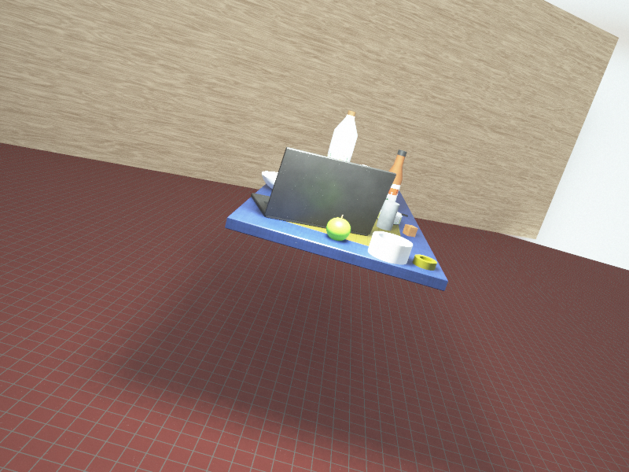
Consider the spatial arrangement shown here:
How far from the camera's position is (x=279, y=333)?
6.821 feet

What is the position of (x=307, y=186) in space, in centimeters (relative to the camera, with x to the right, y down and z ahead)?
(-1.9, -12.7, 127.0)

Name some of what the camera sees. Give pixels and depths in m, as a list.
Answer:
- laptop (325,192): 1.293 m
- cylinder (388,215): 1.529 m

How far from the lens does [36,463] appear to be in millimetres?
1150

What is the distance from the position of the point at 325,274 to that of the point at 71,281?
1.39m

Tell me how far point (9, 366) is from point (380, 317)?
1.64 meters

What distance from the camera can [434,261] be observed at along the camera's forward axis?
126.1cm

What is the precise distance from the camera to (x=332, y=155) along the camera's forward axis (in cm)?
181.3

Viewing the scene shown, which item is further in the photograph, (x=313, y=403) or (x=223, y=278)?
(x=223, y=278)

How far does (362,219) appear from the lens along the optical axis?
136.5 centimetres

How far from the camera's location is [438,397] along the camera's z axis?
1931 millimetres

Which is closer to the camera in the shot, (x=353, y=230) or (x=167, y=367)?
(x=353, y=230)

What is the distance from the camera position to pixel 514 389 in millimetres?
2180

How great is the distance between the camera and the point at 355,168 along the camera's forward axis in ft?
4.18

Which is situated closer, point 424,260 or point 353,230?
point 424,260

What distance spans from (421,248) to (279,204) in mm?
445

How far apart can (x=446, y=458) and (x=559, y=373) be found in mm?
1197

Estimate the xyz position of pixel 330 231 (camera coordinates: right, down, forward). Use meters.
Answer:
(0.040, -0.011, 1.247)
